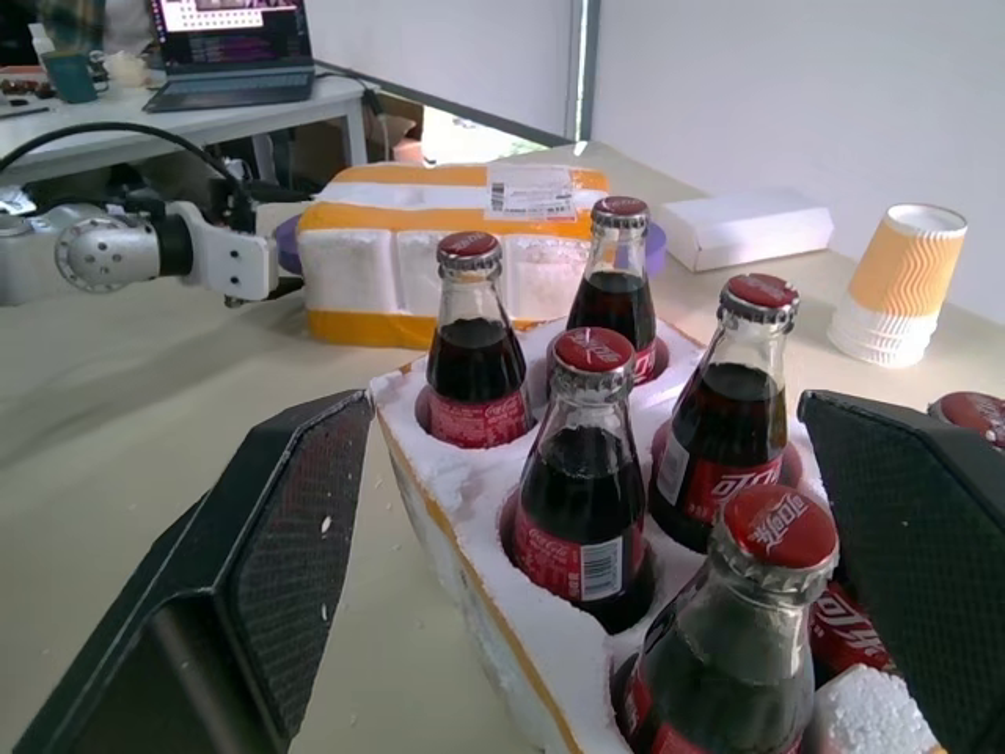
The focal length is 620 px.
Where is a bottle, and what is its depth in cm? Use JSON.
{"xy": [727, 439], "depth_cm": 23.3}
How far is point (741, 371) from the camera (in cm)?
23.3
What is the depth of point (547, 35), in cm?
97.6
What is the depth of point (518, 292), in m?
0.473
